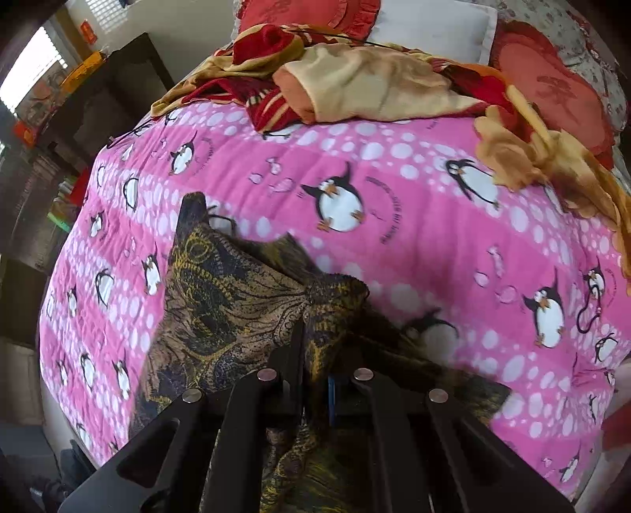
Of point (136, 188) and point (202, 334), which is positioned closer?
point (202, 334)

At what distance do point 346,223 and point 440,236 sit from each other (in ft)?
0.206

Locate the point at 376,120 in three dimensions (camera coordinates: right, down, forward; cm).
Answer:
(5.6, -13.5, 19.3)

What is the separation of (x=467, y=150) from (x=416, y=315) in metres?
0.152

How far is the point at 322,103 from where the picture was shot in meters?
0.178

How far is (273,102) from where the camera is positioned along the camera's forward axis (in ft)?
0.643

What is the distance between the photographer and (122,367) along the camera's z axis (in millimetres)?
198

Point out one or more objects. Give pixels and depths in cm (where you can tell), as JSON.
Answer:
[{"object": "pillows", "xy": [434, 23]}, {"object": "pink penguin quilt", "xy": [414, 236], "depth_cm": 14.4}]

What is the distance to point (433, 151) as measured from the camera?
0.166m

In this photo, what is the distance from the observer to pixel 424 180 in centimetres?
15.5

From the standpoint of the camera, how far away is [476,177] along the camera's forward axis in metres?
0.150

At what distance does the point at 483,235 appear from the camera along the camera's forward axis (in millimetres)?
138

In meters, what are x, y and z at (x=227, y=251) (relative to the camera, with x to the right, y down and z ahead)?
(-0.049, -0.007, 0.127)

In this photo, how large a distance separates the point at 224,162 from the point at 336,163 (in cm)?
10.6

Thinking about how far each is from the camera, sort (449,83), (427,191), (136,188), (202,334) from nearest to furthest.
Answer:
(202,334) < (427,191) < (449,83) < (136,188)

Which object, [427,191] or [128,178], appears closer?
[427,191]

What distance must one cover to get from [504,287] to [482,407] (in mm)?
83

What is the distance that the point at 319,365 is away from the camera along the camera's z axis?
78 mm
